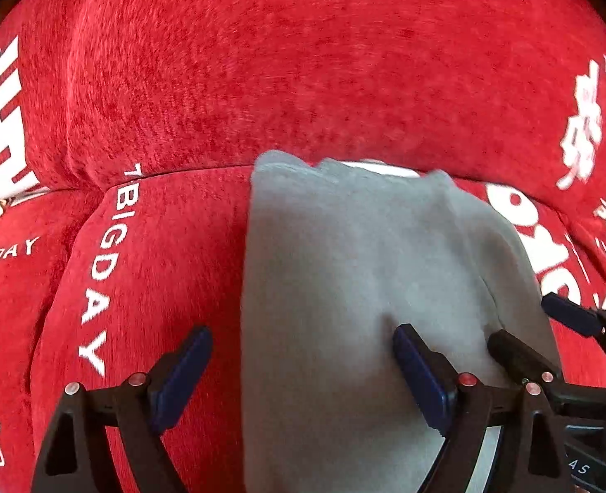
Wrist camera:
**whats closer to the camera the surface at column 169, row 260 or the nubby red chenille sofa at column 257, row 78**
the nubby red chenille sofa at column 257, row 78

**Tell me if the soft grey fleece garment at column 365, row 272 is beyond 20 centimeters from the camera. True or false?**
false

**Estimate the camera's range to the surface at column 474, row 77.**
around 14.0 centimeters

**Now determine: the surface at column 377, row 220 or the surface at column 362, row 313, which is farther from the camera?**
the surface at column 377, row 220

